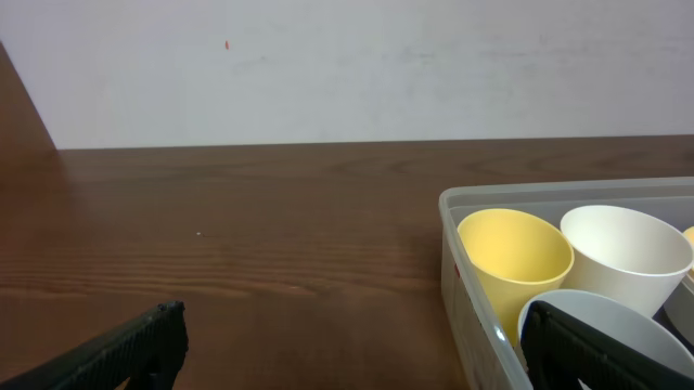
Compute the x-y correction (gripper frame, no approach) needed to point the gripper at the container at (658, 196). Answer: Right: 25.0 centimetres / down: 5.3 centimetres.
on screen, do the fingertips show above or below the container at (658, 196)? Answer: Below.
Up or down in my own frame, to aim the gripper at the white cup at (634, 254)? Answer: Down.
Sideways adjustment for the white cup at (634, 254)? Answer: Right: 20.4 centimetres.
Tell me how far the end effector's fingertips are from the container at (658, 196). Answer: Approximately 31.4 centimetres.
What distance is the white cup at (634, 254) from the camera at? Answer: Approximately 24.9 centimetres.
